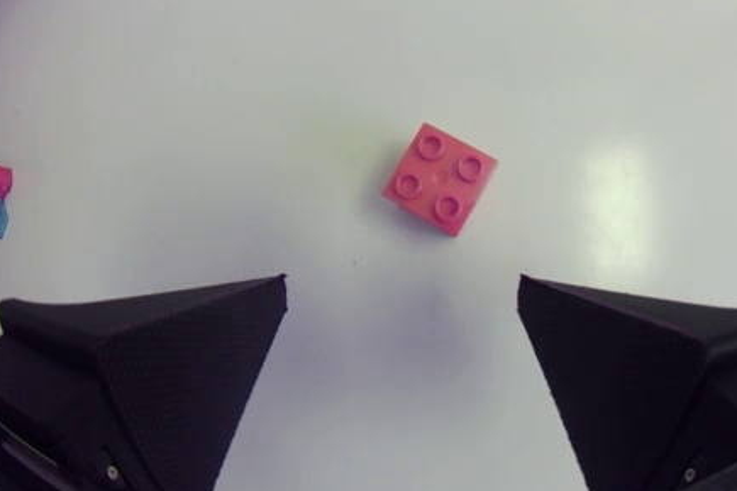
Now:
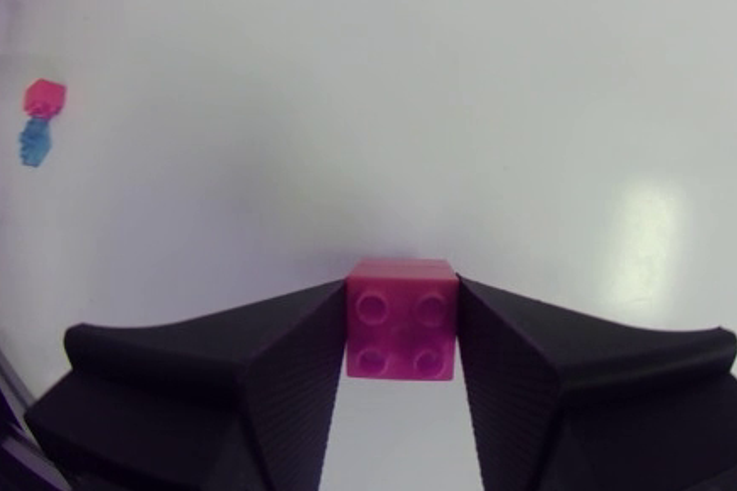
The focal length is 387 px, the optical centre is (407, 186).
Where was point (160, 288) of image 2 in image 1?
[87, 300]
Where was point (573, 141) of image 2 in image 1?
[334, 86]
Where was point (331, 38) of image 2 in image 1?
[162, 73]
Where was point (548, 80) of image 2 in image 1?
[308, 46]
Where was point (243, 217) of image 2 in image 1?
[125, 223]
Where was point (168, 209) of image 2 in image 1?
[83, 235]
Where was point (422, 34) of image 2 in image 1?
[217, 48]
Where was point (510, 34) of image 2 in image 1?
[278, 23]
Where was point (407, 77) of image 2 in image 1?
[209, 83]
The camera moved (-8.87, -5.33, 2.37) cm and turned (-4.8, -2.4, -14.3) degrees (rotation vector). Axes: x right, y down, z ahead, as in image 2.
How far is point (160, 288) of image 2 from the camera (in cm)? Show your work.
In image 1: (87, 300)
Lens distortion: too large to triangulate
Depth: about 18.8 cm
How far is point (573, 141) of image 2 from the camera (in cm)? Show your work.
In image 1: (334, 86)
Lens distortion: too large to triangulate
Depth: about 16.2 cm
